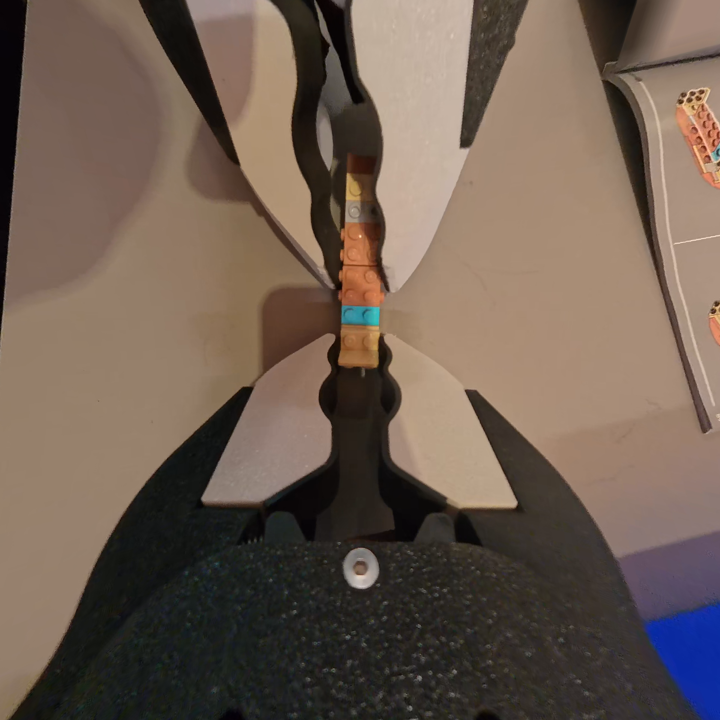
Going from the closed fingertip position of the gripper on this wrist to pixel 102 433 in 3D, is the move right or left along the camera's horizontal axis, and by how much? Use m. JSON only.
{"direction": "left", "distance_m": 0.118}

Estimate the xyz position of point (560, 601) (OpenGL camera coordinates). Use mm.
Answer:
(31, -37, -47)

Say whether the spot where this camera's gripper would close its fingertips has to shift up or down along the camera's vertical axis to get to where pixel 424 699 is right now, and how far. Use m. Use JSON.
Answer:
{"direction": "down", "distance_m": 0.052}

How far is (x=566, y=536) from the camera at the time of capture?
58mm

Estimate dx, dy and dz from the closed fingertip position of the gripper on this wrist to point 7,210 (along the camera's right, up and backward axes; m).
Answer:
(-0.180, 0.067, -0.010)

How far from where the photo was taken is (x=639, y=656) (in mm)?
44

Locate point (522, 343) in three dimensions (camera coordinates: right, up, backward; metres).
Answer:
(0.080, 0.008, -0.149)

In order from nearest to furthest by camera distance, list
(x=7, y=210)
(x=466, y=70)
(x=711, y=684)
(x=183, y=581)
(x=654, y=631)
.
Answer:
(x=183, y=581), (x=466, y=70), (x=711, y=684), (x=654, y=631), (x=7, y=210)

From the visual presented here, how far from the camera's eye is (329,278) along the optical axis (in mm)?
124

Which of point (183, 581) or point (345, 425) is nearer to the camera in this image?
point (183, 581)

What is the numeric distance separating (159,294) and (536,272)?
18.6 cm

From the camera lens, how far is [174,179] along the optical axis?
0.15 m

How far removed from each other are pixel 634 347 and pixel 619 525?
0.09 metres

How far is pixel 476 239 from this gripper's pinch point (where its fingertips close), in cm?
7.9

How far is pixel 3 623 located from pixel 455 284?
0.832ft

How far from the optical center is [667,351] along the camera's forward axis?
0.15 m

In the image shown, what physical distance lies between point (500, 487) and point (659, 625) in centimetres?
15.5

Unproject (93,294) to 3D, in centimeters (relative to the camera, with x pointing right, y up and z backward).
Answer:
(-12.7, 3.1, -14.4)

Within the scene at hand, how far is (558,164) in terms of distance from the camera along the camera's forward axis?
0.515 ft

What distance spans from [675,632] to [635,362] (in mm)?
119

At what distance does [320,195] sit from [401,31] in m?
0.05

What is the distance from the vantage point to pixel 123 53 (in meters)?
0.15

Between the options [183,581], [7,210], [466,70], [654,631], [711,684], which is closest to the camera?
[183,581]

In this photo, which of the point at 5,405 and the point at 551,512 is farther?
the point at 5,405

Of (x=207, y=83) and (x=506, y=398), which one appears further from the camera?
(x=506, y=398)

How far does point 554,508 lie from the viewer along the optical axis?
0.06 m

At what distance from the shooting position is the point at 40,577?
13.3 cm
